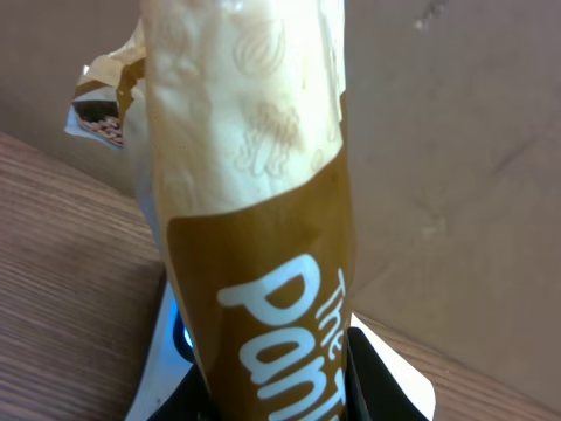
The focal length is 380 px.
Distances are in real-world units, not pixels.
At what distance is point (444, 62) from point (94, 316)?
0.257m

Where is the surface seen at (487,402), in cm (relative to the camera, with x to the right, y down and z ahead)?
(19.2, 17.8, 34.1)

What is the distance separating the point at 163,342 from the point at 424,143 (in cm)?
19.1

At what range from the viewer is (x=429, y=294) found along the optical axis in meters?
0.322

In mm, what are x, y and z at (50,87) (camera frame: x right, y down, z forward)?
(-161, -87, 271)

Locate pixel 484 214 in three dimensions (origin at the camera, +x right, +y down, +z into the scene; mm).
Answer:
(145, 3, 263)

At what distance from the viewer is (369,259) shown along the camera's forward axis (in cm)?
31.1

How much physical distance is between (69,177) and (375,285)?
0.864ft

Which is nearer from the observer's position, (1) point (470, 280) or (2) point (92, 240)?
(2) point (92, 240)

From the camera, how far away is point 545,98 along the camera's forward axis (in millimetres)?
207

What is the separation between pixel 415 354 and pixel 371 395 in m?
0.315

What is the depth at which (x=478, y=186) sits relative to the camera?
25.0 cm

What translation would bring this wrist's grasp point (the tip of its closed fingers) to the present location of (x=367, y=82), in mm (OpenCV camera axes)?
(48, -111, 128)

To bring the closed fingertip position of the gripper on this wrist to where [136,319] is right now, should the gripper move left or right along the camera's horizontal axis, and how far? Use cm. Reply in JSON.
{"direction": "left", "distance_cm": 9.7}

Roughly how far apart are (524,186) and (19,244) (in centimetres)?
33.0

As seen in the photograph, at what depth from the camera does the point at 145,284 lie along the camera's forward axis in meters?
0.267

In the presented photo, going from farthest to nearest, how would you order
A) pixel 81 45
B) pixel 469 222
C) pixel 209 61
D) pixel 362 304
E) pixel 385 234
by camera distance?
pixel 362 304
pixel 385 234
pixel 469 222
pixel 81 45
pixel 209 61

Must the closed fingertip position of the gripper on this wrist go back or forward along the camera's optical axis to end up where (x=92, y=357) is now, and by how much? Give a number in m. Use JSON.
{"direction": "forward", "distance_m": 0.130}

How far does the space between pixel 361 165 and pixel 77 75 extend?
7.95 inches

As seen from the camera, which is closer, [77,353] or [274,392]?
[274,392]

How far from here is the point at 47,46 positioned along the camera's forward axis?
0.825 ft

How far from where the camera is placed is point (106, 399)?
214 mm

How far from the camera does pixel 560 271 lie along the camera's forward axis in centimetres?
28.0

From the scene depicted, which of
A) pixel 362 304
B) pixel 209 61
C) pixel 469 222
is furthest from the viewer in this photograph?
pixel 362 304

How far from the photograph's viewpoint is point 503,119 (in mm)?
219

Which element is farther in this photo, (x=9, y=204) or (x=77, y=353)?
(x=9, y=204)

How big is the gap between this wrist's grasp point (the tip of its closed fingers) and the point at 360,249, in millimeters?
220
